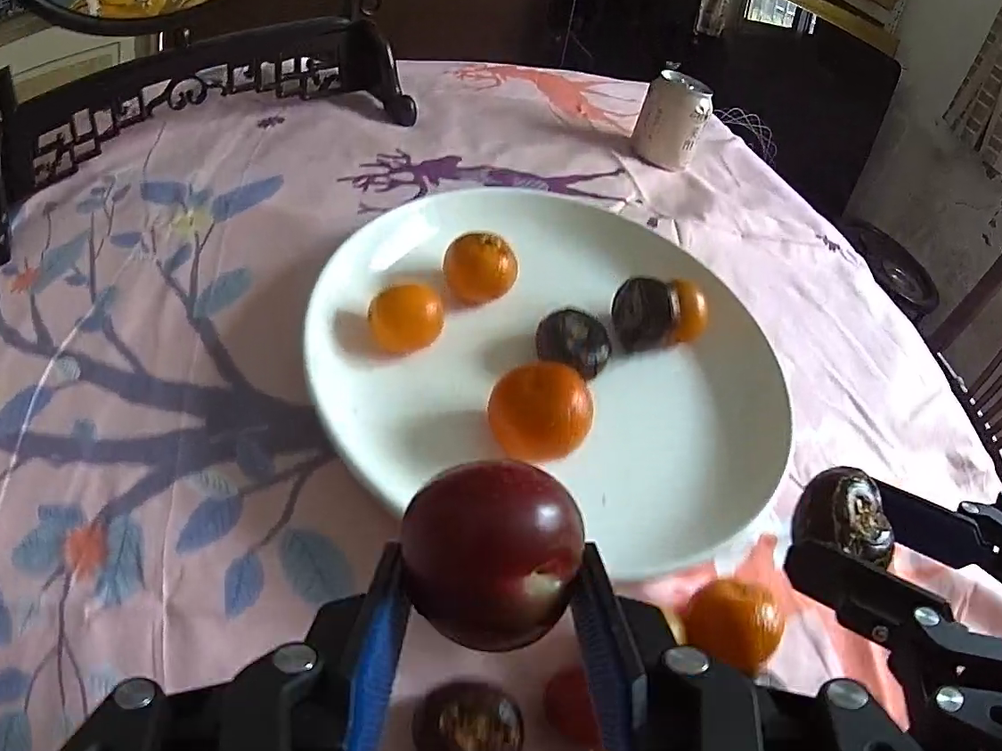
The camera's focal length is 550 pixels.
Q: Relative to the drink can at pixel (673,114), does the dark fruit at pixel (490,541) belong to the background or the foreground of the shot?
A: the foreground
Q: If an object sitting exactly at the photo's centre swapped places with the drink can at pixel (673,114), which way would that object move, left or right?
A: right
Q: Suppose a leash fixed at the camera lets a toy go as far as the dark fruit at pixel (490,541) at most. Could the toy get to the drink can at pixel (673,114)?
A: no
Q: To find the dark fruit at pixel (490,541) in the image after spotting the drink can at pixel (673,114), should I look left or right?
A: left
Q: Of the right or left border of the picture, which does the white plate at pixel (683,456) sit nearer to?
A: right
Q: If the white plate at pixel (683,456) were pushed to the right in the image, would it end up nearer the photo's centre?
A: no
